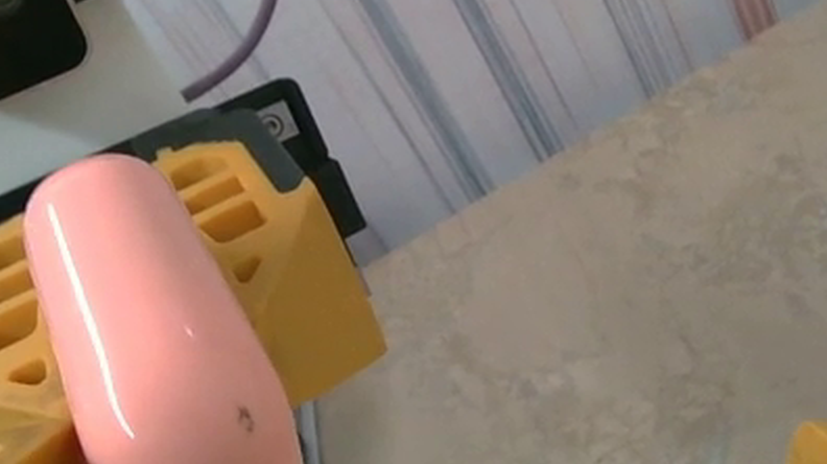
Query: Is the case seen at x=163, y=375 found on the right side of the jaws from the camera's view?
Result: no
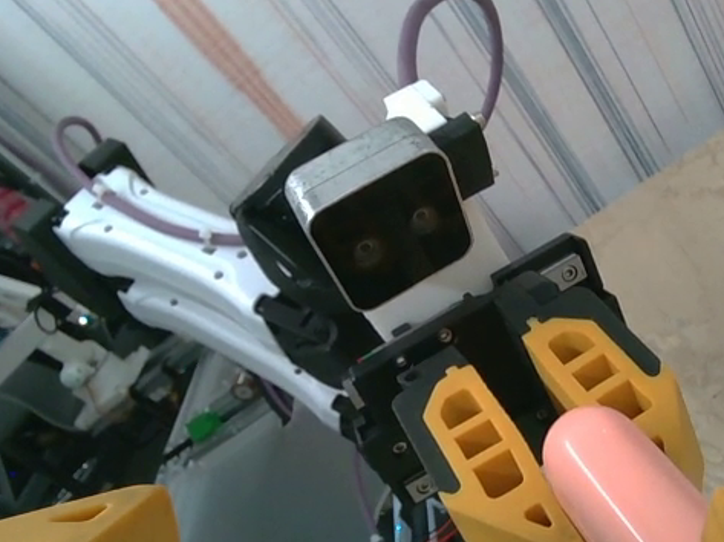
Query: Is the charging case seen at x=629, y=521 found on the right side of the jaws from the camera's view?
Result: yes
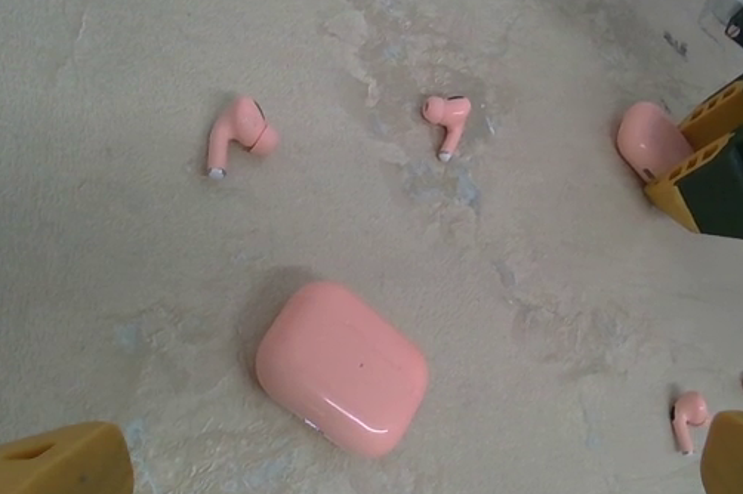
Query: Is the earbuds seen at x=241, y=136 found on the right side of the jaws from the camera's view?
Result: no
